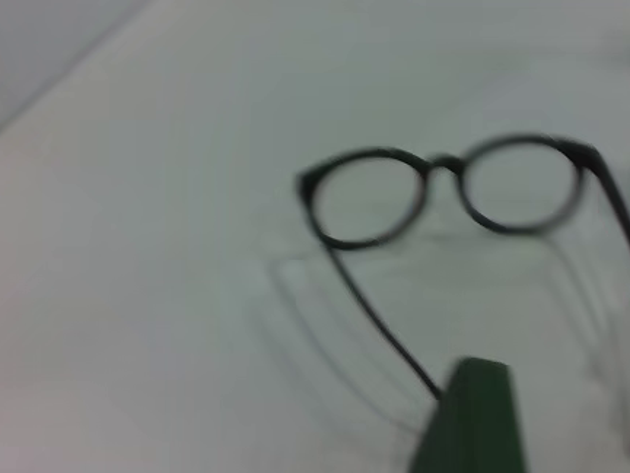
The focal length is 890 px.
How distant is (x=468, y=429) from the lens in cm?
25.1

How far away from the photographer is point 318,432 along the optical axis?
351 millimetres

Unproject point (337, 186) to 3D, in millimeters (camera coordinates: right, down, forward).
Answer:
(12, -28, 485)

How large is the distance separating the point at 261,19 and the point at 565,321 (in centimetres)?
36.3

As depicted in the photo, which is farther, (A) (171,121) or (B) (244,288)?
(A) (171,121)

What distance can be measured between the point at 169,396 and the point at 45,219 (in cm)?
14.8

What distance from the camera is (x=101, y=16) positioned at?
2.037 ft

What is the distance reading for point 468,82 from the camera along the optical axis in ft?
1.88

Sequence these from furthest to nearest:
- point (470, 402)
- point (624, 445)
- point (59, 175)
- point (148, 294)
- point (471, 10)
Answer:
point (471, 10)
point (59, 175)
point (148, 294)
point (624, 445)
point (470, 402)

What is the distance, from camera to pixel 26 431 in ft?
1.17

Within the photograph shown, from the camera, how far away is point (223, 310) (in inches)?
16.10

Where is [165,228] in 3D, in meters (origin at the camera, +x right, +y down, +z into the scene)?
(-0.077, -0.004, 0.460)

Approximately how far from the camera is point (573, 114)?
535mm

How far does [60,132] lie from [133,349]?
0.20 metres

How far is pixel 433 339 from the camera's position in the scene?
389 mm

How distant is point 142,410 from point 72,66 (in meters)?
0.31

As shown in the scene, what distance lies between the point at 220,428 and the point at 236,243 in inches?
4.69

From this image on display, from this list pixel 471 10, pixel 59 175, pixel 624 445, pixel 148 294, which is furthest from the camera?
pixel 471 10

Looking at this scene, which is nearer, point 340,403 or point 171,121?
point 340,403

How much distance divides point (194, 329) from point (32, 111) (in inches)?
9.04

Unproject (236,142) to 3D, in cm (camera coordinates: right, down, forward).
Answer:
(-4.6, -5.6, 52.4)

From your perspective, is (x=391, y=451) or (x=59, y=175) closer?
(x=391, y=451)

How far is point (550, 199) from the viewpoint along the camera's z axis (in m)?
0.47
